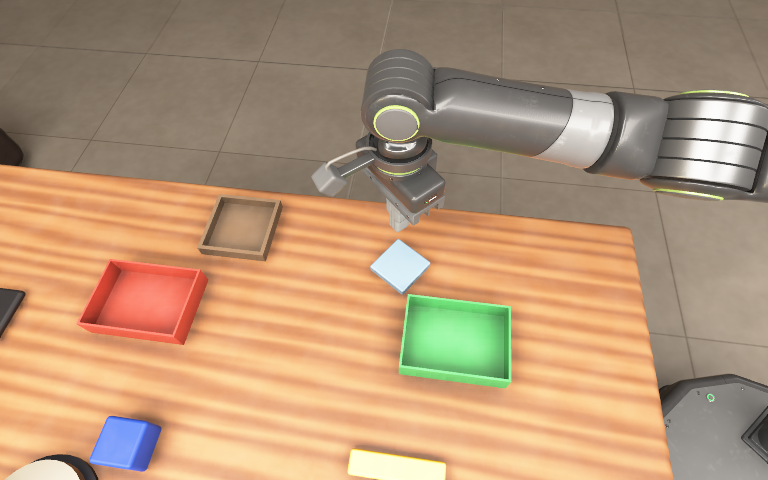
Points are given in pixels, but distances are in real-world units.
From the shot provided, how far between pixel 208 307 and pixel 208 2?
2448 millimetres

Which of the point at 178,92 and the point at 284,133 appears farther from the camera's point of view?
the point at 178,92

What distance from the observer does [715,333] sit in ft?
4.85

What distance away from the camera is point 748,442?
3.501ft

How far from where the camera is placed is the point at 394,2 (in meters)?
2.48

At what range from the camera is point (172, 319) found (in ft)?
2.20

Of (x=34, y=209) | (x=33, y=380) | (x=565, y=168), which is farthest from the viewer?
(x=565, y=168)

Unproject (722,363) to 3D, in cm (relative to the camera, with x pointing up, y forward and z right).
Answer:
(-39.2, 142.7, 107.3)

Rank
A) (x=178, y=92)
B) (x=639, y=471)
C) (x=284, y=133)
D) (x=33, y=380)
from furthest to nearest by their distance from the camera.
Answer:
(x=178, y=92) → (x=284, y=133) → (x=33, y=380) → (x=639, y=471)

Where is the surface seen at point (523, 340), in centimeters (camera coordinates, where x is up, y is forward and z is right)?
(-14.4, 64.4, 20.0)

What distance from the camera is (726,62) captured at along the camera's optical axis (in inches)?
85.06

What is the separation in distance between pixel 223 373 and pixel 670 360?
1409mm

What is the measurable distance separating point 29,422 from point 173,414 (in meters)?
0.19

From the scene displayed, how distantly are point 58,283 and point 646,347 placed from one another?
0.89 metres

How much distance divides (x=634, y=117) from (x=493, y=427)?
1.332 ft

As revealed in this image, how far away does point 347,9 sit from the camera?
8.076ft

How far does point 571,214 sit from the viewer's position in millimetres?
1733

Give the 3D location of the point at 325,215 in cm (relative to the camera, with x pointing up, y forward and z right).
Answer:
(4.2, 76.5, -9.9)

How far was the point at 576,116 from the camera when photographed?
15.96 inches

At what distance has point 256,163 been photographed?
1.91m

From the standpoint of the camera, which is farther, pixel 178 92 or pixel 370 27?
pixel 370 27

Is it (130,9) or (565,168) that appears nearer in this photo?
(565,168)

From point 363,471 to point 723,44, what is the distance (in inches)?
106.36
